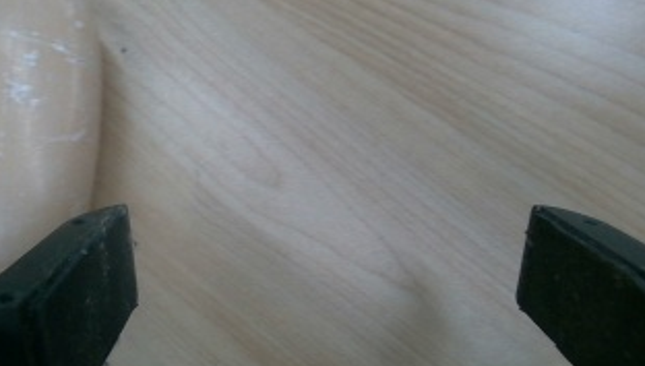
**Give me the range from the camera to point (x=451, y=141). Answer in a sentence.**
Seen from the camera, point (x=451, y=141) lies at a depth of 14 cm.

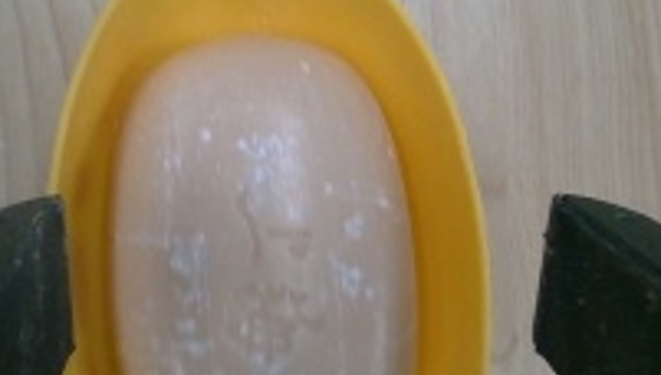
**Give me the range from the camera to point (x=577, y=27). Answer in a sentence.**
Seen from the camera, point (x=577, y=27) lies at a depth of 20 cm.

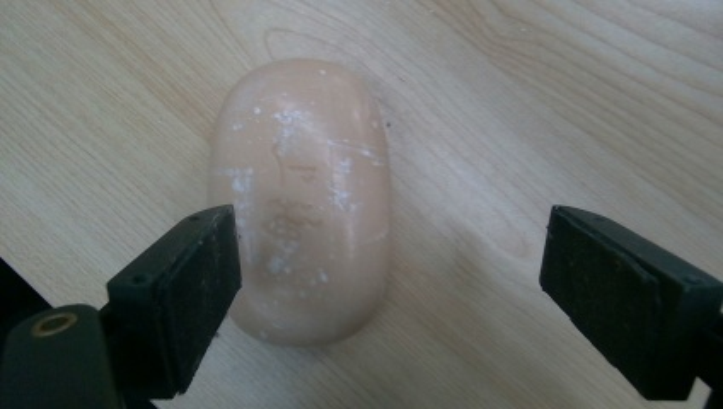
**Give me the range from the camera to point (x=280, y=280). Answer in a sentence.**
Seen from the camera, point (x=280, y=280) lies at a depth of 10 cm.

